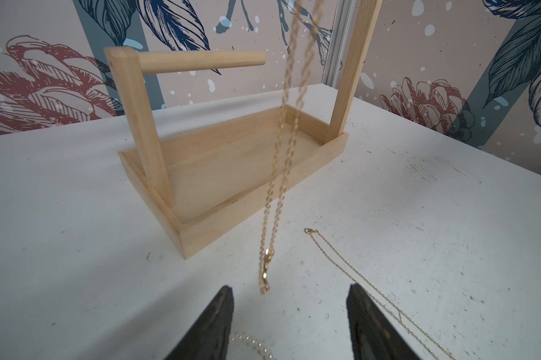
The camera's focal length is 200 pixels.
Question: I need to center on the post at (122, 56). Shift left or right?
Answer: Left.

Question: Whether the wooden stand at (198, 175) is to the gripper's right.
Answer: No.

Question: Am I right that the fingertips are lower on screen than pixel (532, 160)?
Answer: Yes.

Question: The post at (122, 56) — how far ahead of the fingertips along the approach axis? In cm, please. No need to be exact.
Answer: 10 cm.

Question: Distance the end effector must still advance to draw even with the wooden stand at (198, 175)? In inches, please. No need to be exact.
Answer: 7 in.

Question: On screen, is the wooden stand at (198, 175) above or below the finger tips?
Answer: Above.

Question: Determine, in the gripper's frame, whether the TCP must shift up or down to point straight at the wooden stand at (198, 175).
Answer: Down.

